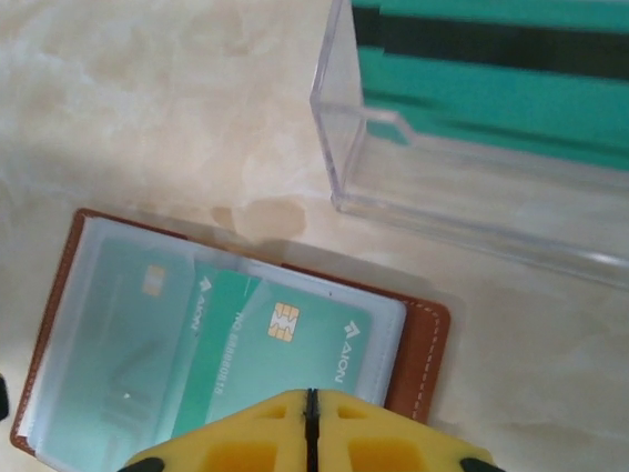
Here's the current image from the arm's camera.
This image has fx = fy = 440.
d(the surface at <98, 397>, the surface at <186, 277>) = 2.3 inches
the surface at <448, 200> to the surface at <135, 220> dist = 4.9 inches
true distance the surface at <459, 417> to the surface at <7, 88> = 10.2 inches
